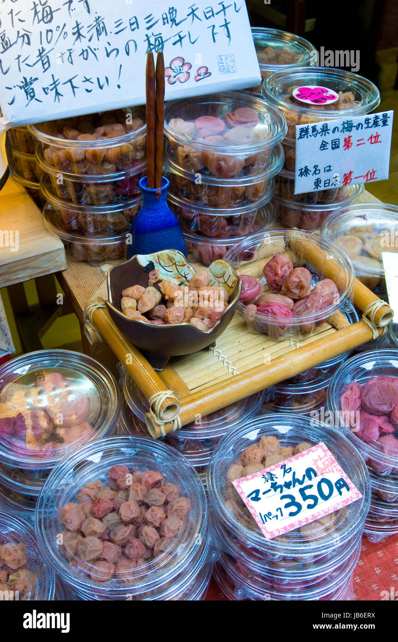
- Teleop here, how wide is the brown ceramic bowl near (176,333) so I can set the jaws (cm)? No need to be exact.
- roughly 12 centimetres
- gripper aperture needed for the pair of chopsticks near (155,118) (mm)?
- About 16 millimetres across.
